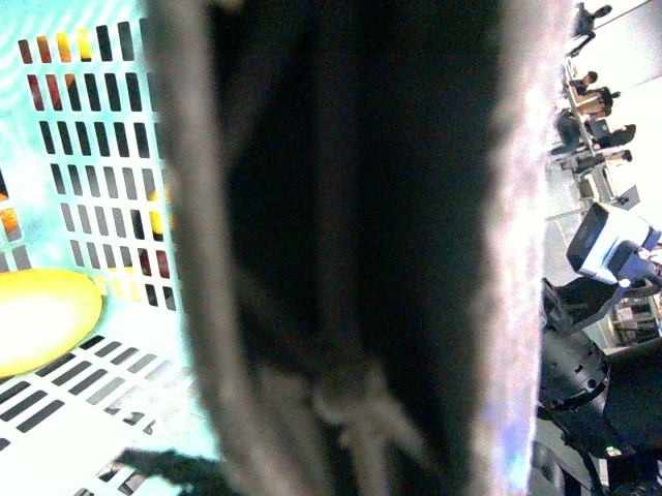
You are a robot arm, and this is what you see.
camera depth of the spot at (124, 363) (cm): 27.3
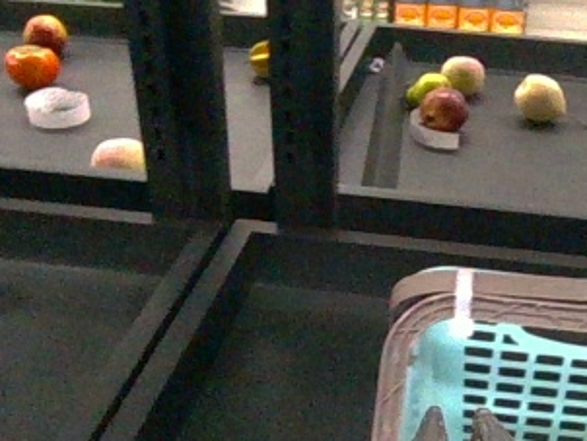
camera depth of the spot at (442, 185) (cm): 115.0
